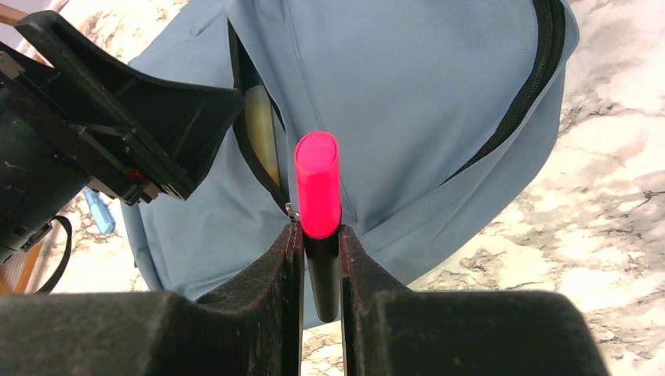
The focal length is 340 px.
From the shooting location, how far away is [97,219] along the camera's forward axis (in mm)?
506

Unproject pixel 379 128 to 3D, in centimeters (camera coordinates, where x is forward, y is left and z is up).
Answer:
(26.9, -3.5, 4.9)

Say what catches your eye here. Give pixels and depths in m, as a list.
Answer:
- marker [317,185]: 0.118 m
- bag [408,85]: 0.262 m

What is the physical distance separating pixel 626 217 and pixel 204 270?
1.096ft

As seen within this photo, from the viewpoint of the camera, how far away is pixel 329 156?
11.9 centimetres

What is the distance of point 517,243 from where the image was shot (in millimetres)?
268

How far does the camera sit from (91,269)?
531 millimetres

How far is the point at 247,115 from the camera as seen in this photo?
29.0cm

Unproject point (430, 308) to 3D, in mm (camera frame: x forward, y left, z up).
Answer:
(32, -9, -11)

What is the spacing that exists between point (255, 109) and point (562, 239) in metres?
0.27

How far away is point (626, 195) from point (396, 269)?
0.561 ft

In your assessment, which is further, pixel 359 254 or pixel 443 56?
pixel 443 56

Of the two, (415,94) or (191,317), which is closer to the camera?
(191,317)

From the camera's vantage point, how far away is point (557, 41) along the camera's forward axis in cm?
19.5

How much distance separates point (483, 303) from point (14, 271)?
2.784 ft

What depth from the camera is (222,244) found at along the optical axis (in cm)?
29.3

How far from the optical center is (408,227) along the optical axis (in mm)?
236

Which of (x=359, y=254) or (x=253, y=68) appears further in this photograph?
(x=253, y=68)
